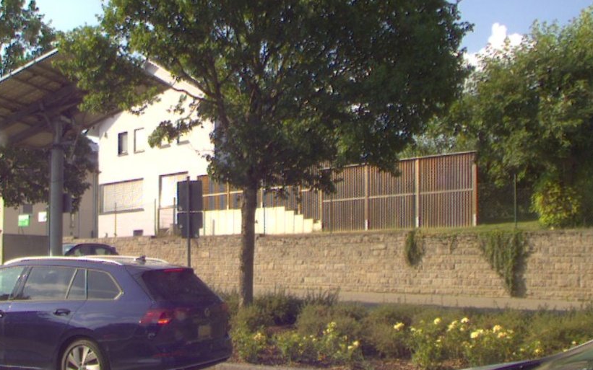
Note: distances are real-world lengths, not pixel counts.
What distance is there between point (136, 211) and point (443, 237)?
21706mm

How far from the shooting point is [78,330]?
276 inches

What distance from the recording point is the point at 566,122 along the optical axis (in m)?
21.0

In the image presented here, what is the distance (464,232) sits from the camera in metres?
24.5

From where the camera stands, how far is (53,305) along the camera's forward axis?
23.9 feet

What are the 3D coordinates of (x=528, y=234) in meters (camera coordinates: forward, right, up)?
(22.41, 6.60, -1.44)

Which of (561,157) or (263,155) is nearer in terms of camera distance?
(263,155)

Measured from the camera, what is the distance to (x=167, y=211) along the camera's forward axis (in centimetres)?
3906

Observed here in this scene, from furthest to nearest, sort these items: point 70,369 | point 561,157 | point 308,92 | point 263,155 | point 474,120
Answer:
1. point 474,120
2. point 561,157
3. point 263,155
4. point 308,92
5. point 70,369

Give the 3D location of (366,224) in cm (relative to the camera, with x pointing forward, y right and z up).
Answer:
(2826, 258, -149)

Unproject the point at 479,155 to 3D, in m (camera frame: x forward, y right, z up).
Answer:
(24.11, 5.62, 0.84)

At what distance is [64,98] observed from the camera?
1442 cm

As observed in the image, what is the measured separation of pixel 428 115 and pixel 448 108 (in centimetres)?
27

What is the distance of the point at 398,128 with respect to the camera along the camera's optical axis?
10199 mm

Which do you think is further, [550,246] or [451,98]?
[550,246]

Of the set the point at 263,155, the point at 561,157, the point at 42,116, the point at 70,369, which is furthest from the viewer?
the point at 561,157

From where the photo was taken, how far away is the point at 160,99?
38.6 feet

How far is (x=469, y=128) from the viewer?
25.0 metres

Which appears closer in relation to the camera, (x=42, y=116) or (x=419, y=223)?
(x=42, y=116)

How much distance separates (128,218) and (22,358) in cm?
3453

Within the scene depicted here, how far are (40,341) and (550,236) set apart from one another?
58.4 feet

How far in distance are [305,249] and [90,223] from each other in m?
34.0

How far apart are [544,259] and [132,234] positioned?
82.1ft
